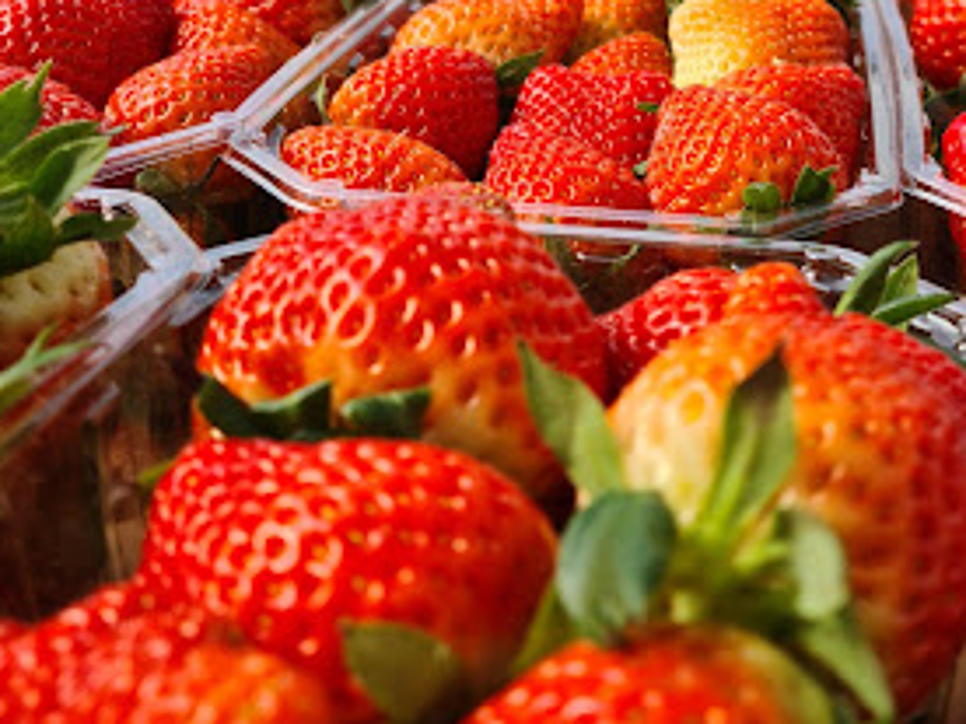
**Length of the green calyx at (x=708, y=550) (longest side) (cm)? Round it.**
5

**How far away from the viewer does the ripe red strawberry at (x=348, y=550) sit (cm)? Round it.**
21

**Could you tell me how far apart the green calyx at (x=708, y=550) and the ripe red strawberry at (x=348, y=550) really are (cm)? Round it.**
4

